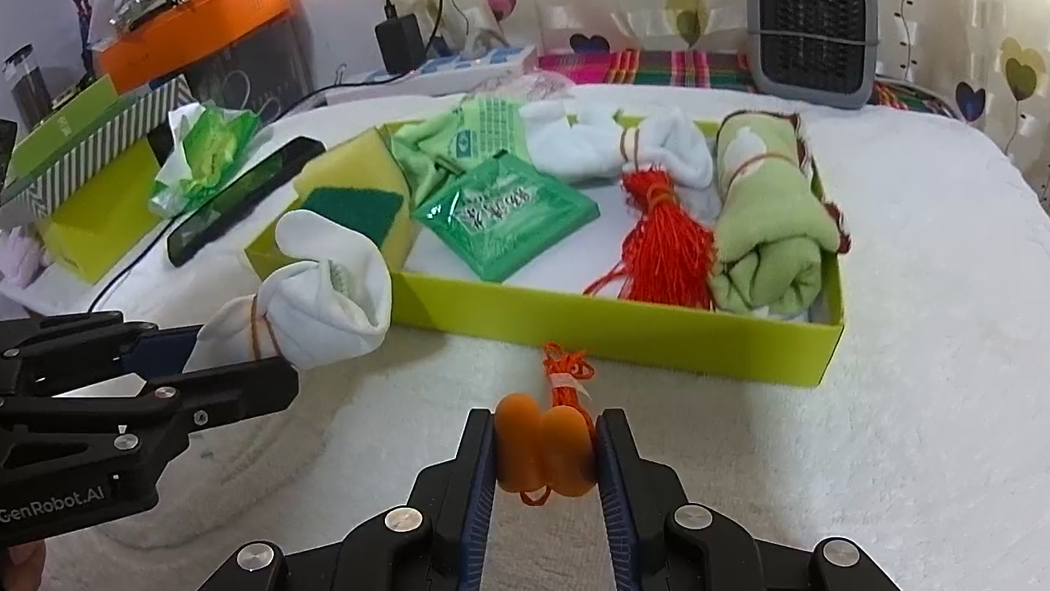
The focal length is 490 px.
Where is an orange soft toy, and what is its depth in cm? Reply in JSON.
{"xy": [542, 451], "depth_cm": 10.9}
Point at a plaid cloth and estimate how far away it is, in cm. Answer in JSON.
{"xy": [582, 68], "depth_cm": 49.6}
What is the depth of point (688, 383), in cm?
17.5
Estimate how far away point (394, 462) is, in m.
0.17
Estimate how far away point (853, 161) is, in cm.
27.1
